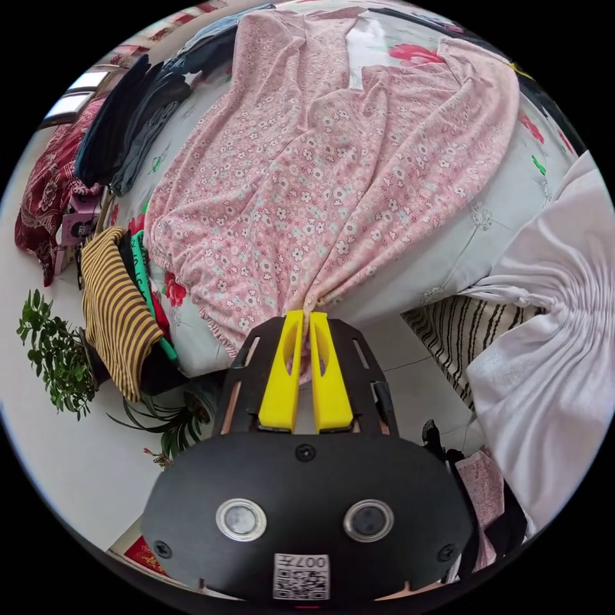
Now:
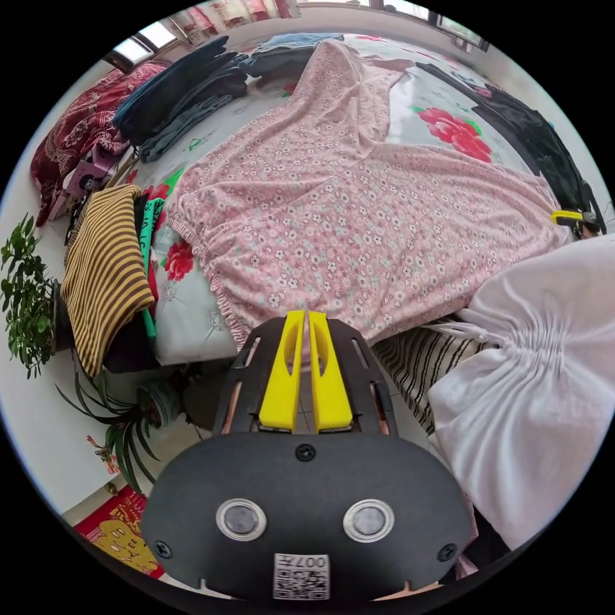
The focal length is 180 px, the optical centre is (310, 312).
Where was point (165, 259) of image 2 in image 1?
[164, 287]
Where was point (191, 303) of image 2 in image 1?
[193, 326]
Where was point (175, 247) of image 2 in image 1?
[166, 278]
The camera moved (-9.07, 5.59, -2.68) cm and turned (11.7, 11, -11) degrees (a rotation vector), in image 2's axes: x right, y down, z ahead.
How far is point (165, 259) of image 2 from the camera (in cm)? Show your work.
Match in image 1: (164, 287)
Lens distortion: too large to triangulate
Estimated depth ≈ 32.3 cm
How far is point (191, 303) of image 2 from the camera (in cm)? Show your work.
Match in image 1: (193, 326)
Lens distortion: too large to triangulate
Estimated depth ≈ 30.7 cm
